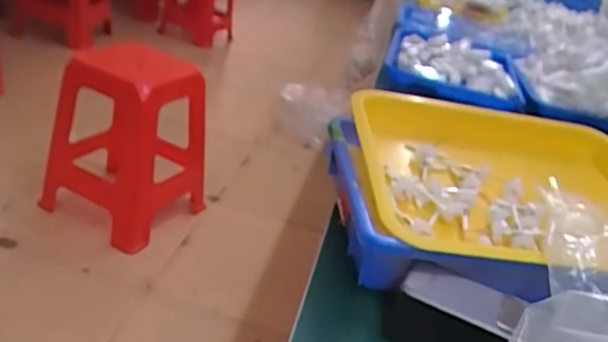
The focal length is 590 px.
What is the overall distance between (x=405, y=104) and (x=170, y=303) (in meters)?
0.980

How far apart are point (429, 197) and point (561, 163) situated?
23.5cm

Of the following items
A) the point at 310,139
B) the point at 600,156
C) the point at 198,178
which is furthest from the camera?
the point at 310,139

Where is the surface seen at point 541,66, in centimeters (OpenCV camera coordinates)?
(45.1, -19.8, 112.8)

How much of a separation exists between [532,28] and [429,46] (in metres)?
0.352

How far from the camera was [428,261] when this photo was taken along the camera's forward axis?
0.472 meters

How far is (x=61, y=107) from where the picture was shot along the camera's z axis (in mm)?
1576

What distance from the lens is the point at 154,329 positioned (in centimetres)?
145.8

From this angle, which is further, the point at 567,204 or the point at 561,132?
the point at 561,132

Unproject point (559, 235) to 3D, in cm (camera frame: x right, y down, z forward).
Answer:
(21.5, 5.4, 49.8)

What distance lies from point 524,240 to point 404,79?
52.9 centimetres

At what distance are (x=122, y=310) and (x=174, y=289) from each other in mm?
142

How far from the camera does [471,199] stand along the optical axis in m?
0.561

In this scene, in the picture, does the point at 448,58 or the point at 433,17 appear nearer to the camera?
the point at 448,58

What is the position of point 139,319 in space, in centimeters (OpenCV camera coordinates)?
(-41.2, 37.0, 148.0)

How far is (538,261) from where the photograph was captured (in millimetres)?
485

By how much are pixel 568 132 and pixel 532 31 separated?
0.791m

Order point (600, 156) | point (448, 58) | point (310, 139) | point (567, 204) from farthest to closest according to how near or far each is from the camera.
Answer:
point (310, 139), point (448, 58), point (600, 156), point (567, 204)

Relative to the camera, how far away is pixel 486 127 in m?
0.683

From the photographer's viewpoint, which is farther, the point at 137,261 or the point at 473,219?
the point at 137,261

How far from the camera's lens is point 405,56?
1.073 m

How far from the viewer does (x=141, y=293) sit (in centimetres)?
150.1

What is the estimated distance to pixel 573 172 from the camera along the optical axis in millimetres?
698
